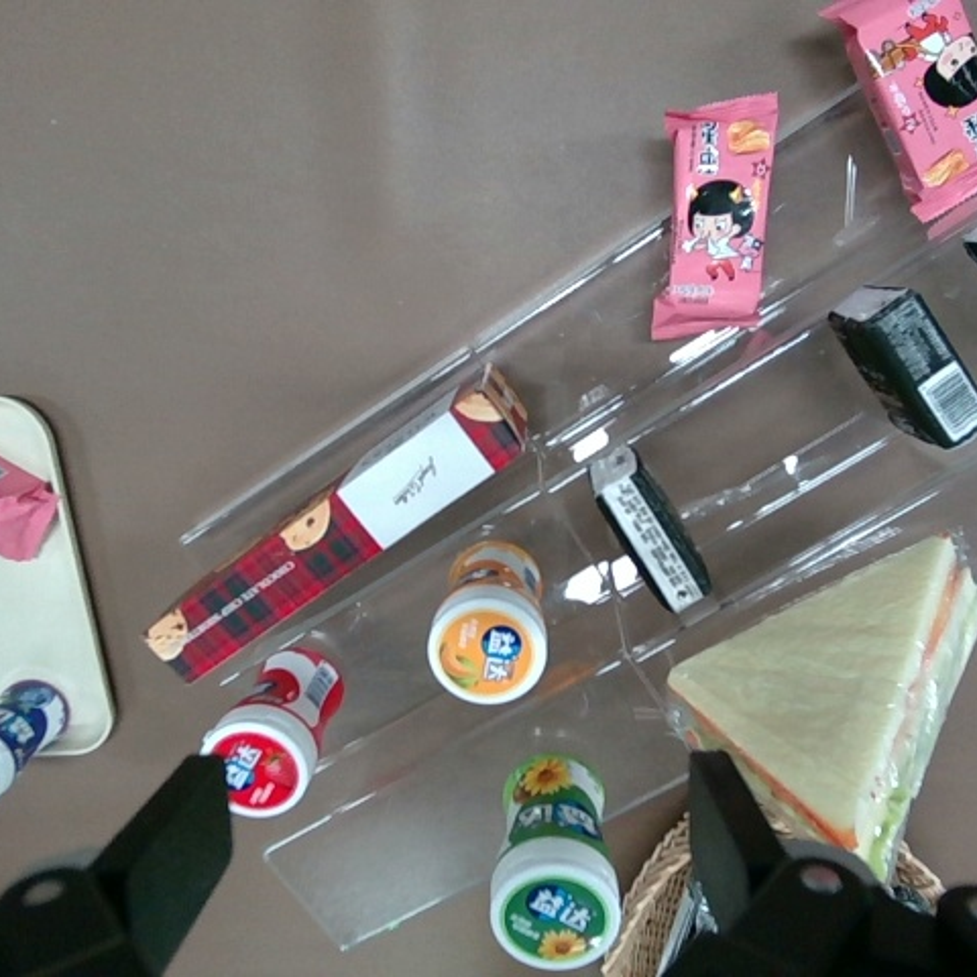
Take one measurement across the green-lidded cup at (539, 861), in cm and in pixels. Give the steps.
True span: about 4.9 cm
Edges: (497, 861), (611, 861)
Span in the image = 611 - 497 = 114 px
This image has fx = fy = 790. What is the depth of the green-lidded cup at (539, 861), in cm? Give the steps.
Distance = focal length * true span / span in the image = 790 * 4.9 / 114 = 34.0 cm
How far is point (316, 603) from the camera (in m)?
0.523
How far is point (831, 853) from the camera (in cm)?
10.4
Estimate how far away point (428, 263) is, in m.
0.483
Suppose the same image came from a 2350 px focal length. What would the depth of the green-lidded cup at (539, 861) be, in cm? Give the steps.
Distance = focal length * true span / span in the image = 2350 * 4.9 / 114 = 101.0 cm
